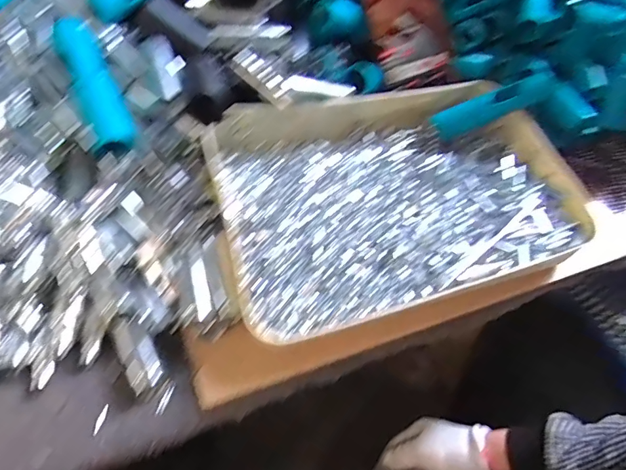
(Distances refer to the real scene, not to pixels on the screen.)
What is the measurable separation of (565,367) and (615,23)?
45.8 cm

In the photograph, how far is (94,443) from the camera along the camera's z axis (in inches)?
12.61

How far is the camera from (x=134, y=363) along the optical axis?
0.339 meters

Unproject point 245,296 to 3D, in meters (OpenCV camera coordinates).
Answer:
(-0.051, 0.046, 0.340)

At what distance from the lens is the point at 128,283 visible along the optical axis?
0.357 meters

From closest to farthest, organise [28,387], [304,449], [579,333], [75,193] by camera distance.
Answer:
[28,387], [75,193], [579,333], [304,449]

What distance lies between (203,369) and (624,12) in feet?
1.832

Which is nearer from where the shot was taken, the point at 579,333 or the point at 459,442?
the point at 459,442

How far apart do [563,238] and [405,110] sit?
20.1cm

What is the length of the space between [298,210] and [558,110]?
30.5 cm

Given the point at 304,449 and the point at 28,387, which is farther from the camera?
the point at 304,449

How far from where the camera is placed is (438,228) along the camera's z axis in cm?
39.9

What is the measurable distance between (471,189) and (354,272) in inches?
6.50

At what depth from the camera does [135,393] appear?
0.333 meters

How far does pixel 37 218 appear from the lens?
348 millimetres

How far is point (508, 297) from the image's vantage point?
1.366 ft

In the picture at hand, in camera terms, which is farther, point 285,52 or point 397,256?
point 285,52

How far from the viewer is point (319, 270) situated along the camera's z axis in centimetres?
36.3

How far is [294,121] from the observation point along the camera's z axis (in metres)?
0.453

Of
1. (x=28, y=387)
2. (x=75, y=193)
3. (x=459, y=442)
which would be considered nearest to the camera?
(x=28, y=387)

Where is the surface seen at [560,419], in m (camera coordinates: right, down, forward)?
(0.249, 0.185, 0.457)

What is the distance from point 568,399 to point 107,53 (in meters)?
0.753

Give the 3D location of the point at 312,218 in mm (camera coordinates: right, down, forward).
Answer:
(0, -14, 390)
